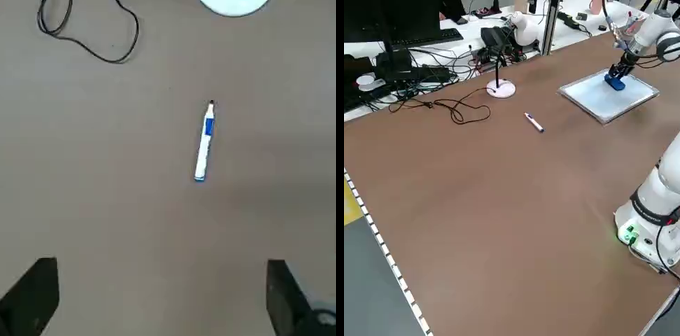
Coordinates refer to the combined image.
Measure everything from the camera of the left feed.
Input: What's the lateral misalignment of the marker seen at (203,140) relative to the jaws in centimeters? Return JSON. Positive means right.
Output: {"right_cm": 3.4}
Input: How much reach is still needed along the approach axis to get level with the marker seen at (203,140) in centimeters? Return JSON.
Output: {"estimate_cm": 44.3}
